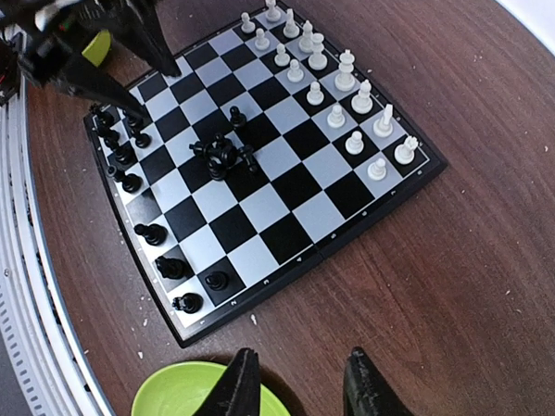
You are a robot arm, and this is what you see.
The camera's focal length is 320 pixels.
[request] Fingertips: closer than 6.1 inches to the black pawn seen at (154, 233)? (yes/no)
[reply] no
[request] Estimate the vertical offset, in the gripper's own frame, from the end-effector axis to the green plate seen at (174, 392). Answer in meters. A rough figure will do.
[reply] 0.16 down
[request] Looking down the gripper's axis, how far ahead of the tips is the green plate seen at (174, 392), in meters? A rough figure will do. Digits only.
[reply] 0.07
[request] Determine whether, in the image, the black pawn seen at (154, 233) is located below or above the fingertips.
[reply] above
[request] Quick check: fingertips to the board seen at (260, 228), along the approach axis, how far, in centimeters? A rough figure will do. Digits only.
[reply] 16
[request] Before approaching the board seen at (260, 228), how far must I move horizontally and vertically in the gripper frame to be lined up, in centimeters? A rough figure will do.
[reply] 3 left, 4 down
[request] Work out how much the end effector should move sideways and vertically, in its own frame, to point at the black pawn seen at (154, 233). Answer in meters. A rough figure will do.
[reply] 0.12 left, 0.04 down
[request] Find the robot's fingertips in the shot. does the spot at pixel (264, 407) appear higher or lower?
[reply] lower
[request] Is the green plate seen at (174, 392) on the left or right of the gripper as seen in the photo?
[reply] left
